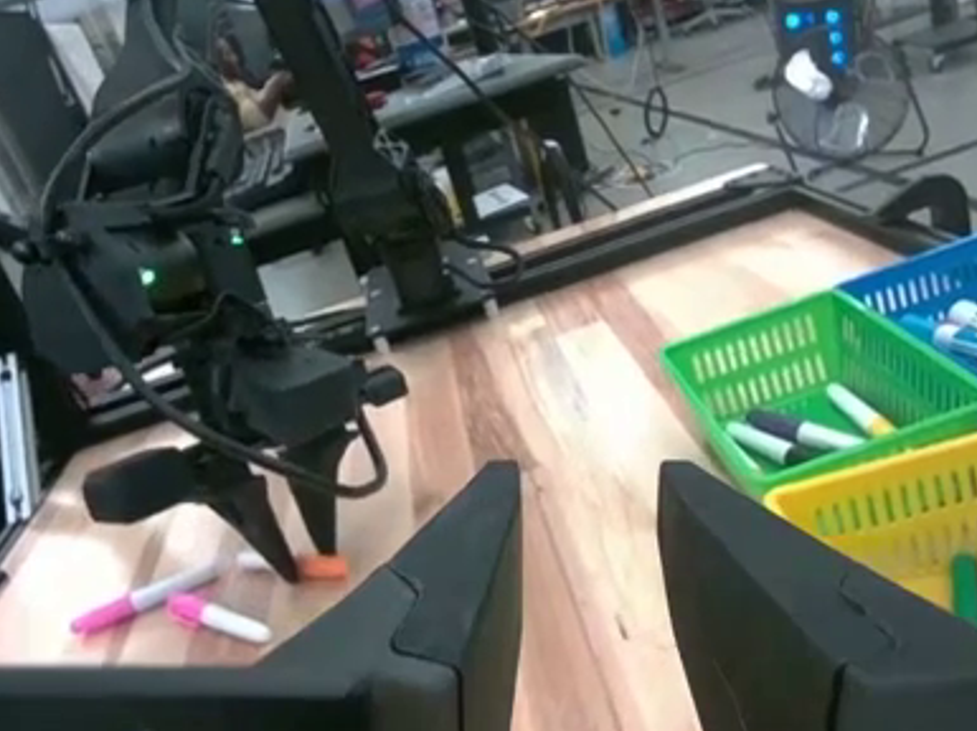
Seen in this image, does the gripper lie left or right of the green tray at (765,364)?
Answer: left
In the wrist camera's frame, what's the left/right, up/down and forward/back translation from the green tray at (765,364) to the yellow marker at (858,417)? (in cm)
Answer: 3.6 to the right, then 2.8 down, then 4.5 back
